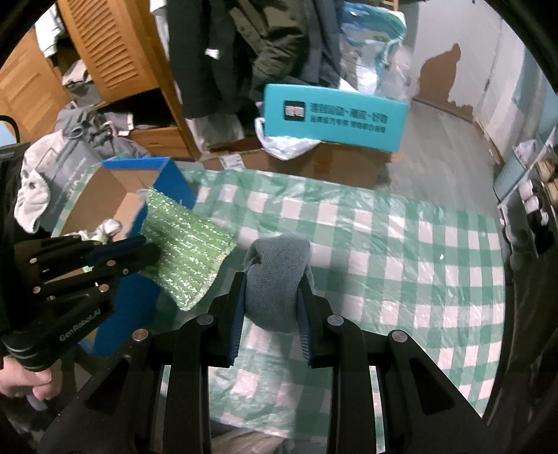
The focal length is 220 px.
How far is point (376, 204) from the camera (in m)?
0.327
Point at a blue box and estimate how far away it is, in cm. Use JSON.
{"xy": [295, 111], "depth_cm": 45.5}
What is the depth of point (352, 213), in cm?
33.3
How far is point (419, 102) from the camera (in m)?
1.110
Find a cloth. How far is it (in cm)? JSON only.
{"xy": [276, 262], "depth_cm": 11.0}
